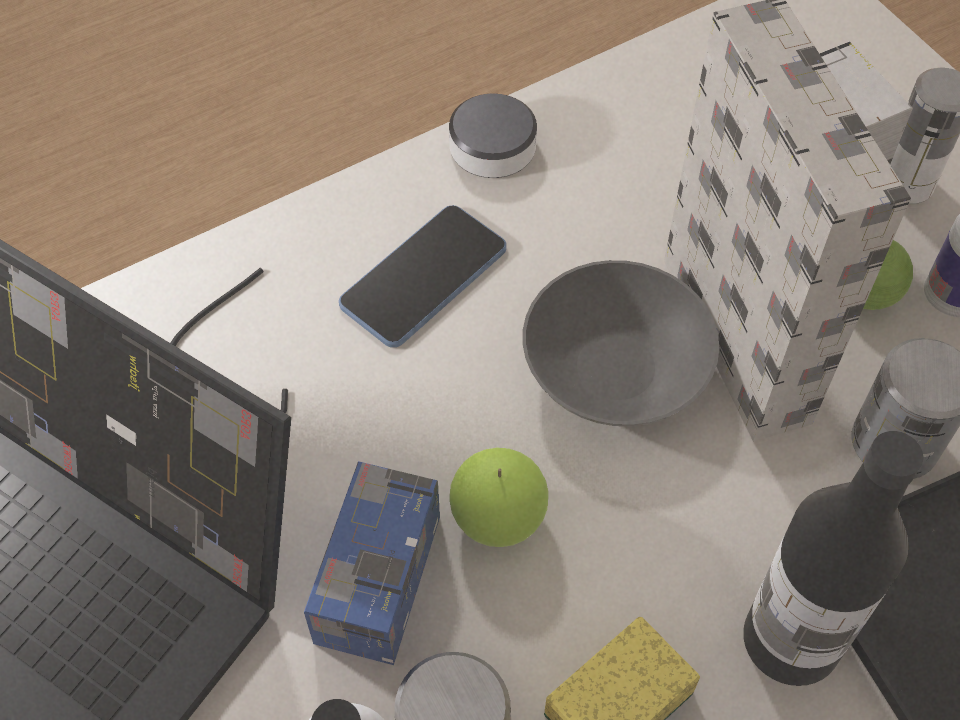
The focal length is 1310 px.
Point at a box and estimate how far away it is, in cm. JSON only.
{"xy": [374, 563], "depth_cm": 97.5}
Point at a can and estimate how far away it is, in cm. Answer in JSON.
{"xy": [913, 399], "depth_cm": 100.2}
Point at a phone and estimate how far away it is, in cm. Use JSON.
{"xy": [422, 276], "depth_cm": 119.0}
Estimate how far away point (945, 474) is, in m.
1.091
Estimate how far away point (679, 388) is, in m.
1.118
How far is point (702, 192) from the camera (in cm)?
107.1
